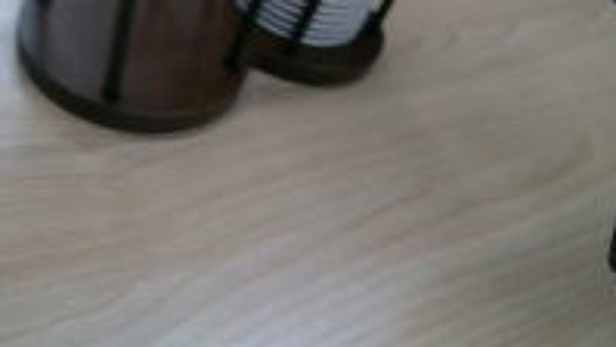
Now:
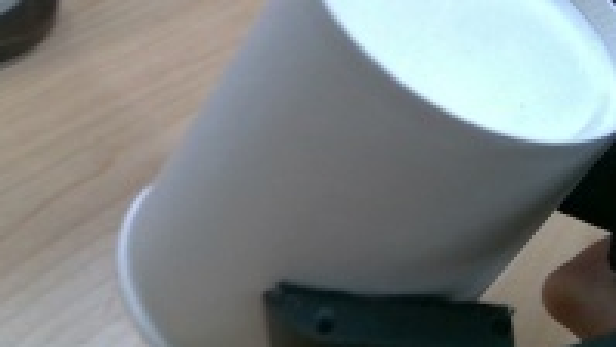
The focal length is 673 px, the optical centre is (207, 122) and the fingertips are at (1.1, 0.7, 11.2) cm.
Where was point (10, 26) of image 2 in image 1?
[346, 55]
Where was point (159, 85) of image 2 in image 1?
[464, 133]
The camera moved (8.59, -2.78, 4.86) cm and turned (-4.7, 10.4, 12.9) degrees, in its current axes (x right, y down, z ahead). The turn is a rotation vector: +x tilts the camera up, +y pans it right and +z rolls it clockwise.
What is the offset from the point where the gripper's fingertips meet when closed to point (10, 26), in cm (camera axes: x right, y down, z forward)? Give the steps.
Same point in image 1: (346, 55)
Lens distortion: small
Corrected for the turn = (346, 55) rotated by (4.7, -10.4, -12.9) degrees = (199, -15)
Shift in x = 199 - 10 = 189 px
Pixels from centre = 199 - 207 = -8 px
Depth = (focal length * move right - pixels from centre * move ahead) / shift = (673 * 8.59 - (-8) * 4.86) / 189 = (5781.07 - (-38.88)) / 189 = 5819.95 / 189 = 30.8 cm
Right of the camera = (x - centre x) * depth / focal length = (10 - 207) * 30.8 / 673 = -9.0 cm
Down from the camera = (y - centre y) * depth / focal length = (26 - 122) * 30.8 / 673 = -4.4 cm
From the fingertips = (right, down, depth) - fingertips = (-9.0, -4.4, 30.8) - (1.1, 0.7, 11.2) = (-10.1, -5.1, 19.6) cm
Would the fingertips close on that exact spot? no
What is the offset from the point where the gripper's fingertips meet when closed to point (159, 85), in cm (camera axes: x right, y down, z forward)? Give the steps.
Same point in image 1: (464, 133)
Lens distortion: small
Corrected for the turn = (464, 133) rotated by (4.7, -10.4, -12.9) degrees = (324, 37)
Shift in x = 324 - 159 = 165 px
Pixels from centre = 324 - 207 = 117 px
Depth = (focal length * move right - pixels from centre * move ahead) / shift = (673 * 8.59 - 117 * 4.86) / 165 = (5781.07 - 568.62) / 165 = 5212.45 / 165 = 31.6 cm
Right of the camera = (x - centre x) * depth / focal length = (159 - 207) * 31.6 / 673 = -2.3 cm
Down from the camera = (y - centre y) * depth / focal length = (85 - 122) * 31.6 / 673 = -1.7 cm
From the fingertips = (right, down, depth) - fingertips = (-2.3, -1.7, 31.6) - (1.1, 0.7, 11.2) = (-3.4, -2.4, 20.4) cm
Would the fingertips close on that exact spot? no
